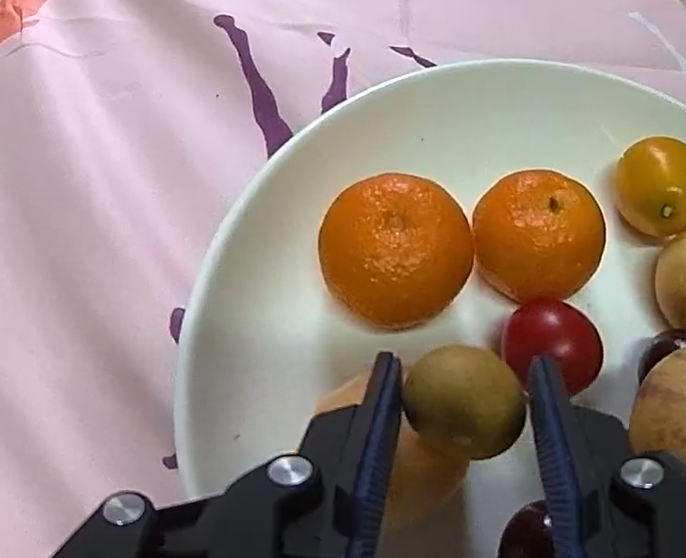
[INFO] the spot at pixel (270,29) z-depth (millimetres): 241
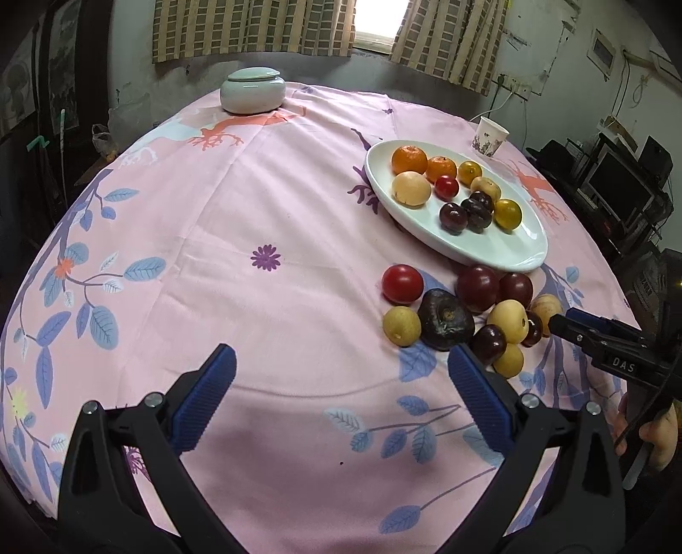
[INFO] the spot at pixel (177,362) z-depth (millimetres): 142
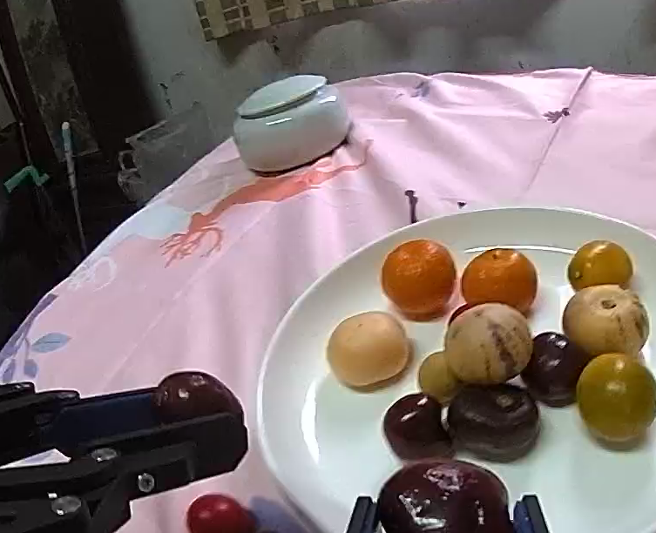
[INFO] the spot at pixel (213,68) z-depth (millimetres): 1542
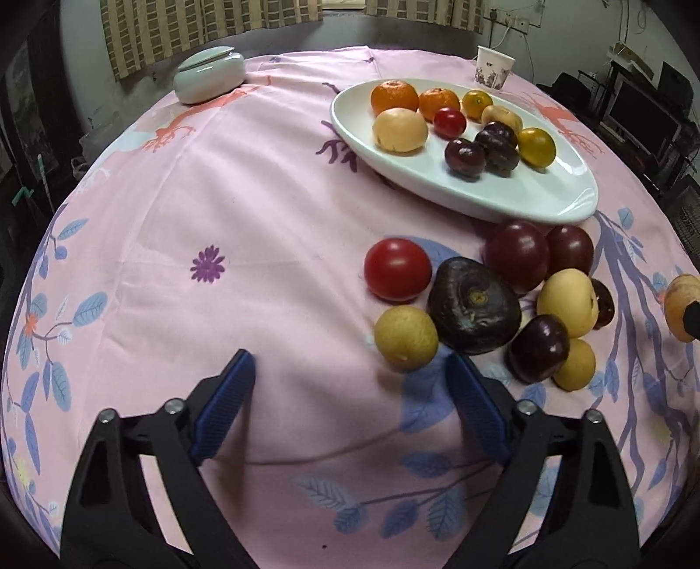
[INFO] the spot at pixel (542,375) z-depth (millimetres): 93
